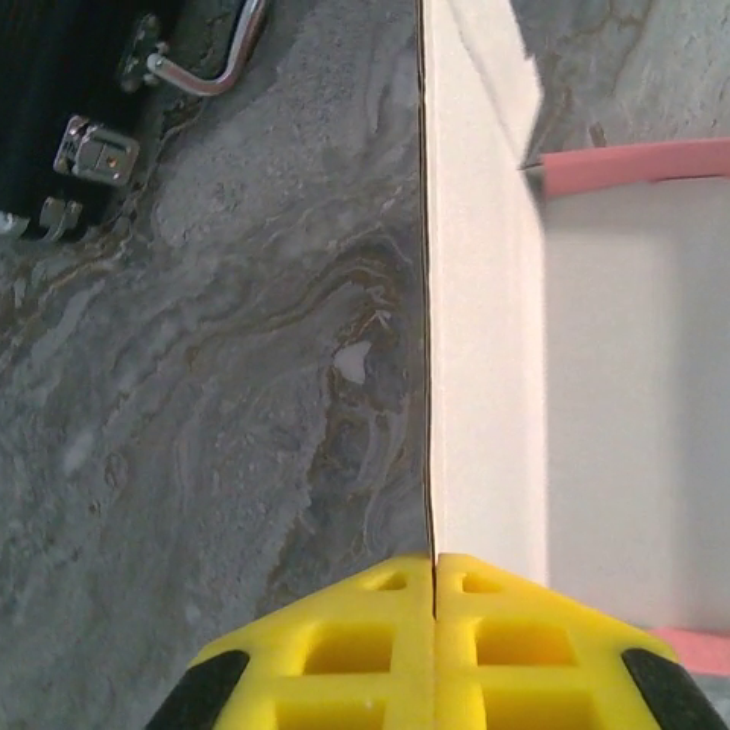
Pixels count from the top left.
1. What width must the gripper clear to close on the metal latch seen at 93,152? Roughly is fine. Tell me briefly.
Around 1 inch, I'd say.
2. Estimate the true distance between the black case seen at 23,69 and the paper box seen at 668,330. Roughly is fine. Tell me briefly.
Around 11 inches, point to point.
